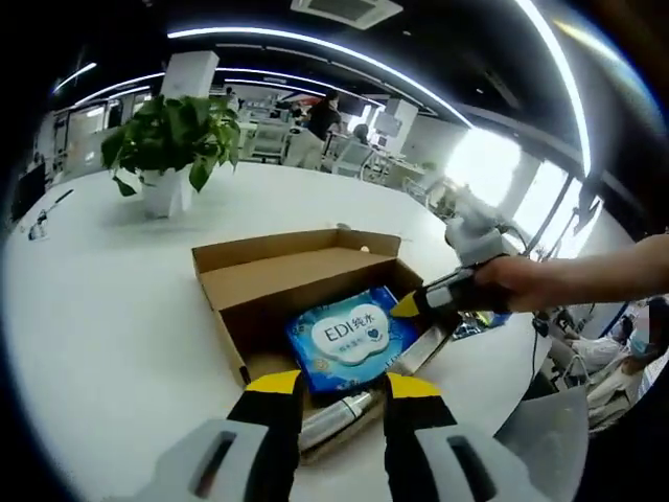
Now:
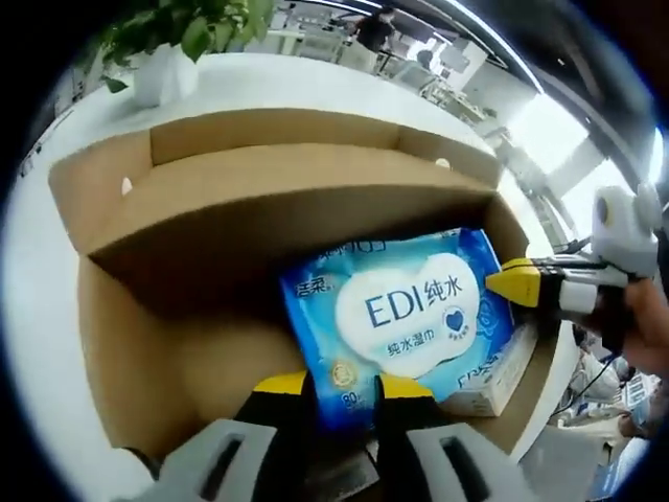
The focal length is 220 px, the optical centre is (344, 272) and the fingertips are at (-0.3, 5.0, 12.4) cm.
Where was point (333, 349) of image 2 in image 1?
[313, 354]
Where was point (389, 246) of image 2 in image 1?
[331, 306]
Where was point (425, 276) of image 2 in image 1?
[352, 316]
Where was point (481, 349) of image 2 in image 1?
[397, 345]
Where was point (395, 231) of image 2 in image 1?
[335, 297]
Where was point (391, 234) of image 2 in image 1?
[332, 299]
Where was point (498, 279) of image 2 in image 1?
[396, 309]
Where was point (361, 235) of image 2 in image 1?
[317, 302]
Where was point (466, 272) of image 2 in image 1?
[376, 310]
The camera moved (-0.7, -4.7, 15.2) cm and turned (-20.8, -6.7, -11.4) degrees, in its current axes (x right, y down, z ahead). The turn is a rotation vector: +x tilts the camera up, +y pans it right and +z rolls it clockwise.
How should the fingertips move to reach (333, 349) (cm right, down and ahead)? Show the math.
Match in image 1: (313, 354)
Lens distortion: small
Corrected for the turn = (313, 354) rotated by (20.8, 6.7, 11.4) degrees = (333, 266)
Parallax in y = 266 - 349 = -83 px
Pixels from centre = 266 - 272 = -6 px
Depth = (focal length * move down - pixels from centre * move ahead) / parallax = (220 * (-4.7) - (-6) * 15.2) / (-83) = (-1034 - (-91.2)) / (-83) = -942.8 / (-83) = 11.4 cm
Right of the camera ~ -0.6 cm
Down from the camera ~ 4.1 cm
Offset = (right, down, depth) - fingertips = (-0.6, 4.1, 11.4) - (-0.3, 5.0, 12.4) = (-0.3, -0.9, -1.0) cm
Between the fingers? yes
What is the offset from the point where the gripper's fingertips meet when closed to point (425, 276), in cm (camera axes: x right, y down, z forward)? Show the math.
Match in image 1: (352, 316)
Lens distortion: too large to triangulate
Depth by eye ~ 13.7 cm
Right of the camera ~ 5.3 cm
Down from the camera ~ 0.3 cm
Offset = (right, down, depth) - fingertips = (5.3, 0.3, 13.7) - (-0.3, 5.0, 12.4) = (5.6, -4.7, 1.3) cm
Between the fingers? no
